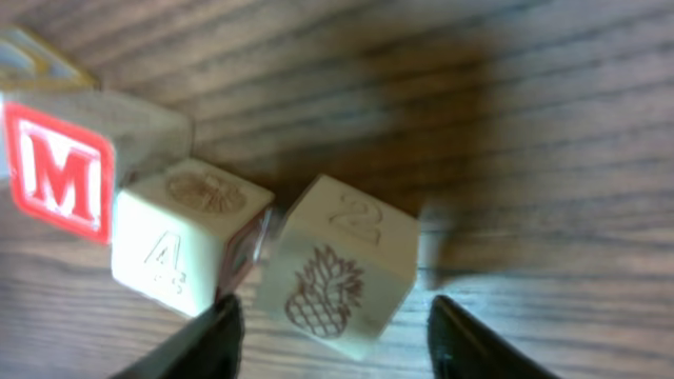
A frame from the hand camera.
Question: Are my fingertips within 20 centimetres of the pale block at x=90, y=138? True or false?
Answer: true

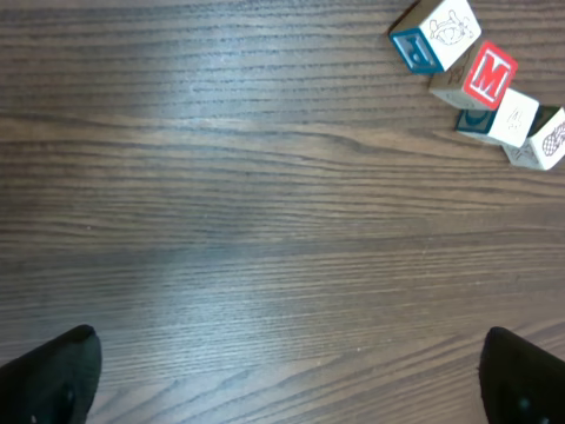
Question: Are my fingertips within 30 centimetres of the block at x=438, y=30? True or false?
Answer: true

